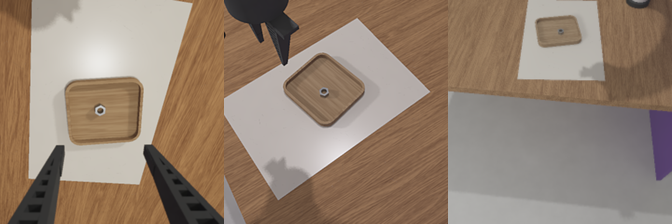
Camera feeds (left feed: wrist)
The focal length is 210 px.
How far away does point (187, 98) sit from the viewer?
0.44 metres

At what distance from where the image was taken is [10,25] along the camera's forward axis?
323 mm

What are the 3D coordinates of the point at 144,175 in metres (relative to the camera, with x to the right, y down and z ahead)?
(0.076, 0.152, 0.503)

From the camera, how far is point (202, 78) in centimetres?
42.4

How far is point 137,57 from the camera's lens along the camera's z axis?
1.257ft

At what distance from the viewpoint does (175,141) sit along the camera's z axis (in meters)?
0.48

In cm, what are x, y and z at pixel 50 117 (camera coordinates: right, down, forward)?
(-12.4, 1.1, 40.0)

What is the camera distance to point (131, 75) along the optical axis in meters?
0.40

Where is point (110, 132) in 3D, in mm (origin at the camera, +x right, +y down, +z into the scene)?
(-4, 42, 434)

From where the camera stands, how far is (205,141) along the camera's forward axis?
0.49m

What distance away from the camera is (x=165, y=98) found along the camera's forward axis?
42.8 centimetres

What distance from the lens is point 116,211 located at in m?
0.54
